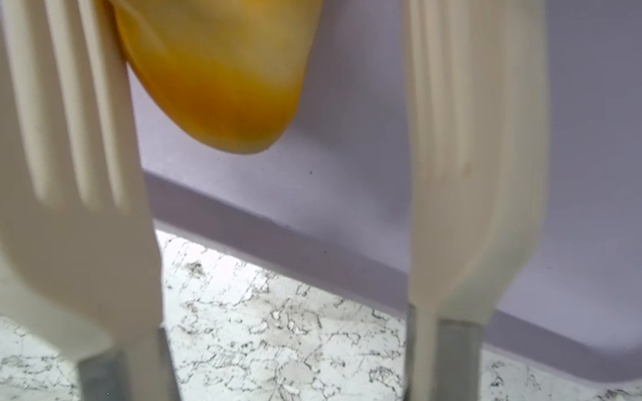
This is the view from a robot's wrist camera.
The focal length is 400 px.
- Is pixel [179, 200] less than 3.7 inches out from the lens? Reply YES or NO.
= NO.
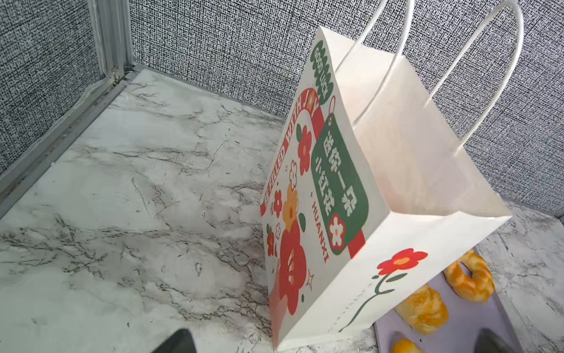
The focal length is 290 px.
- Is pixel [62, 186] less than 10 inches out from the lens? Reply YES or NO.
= NO.
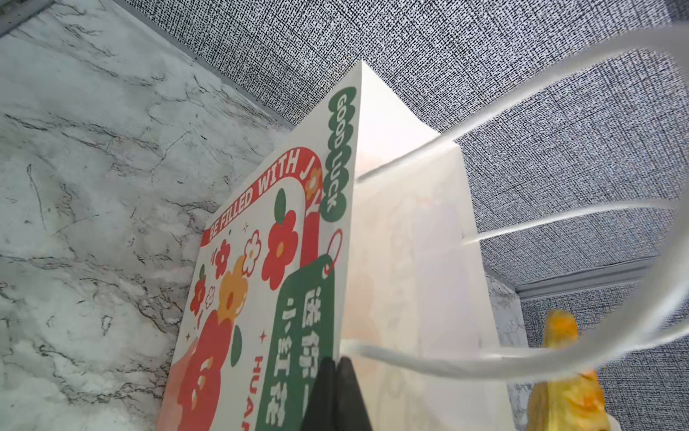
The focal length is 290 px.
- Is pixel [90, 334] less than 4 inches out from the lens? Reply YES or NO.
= NO.
